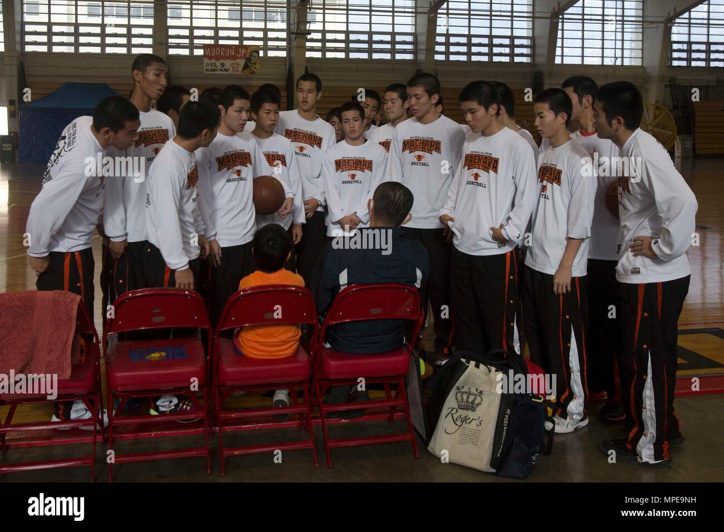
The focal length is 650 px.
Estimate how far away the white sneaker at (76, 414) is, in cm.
344.7
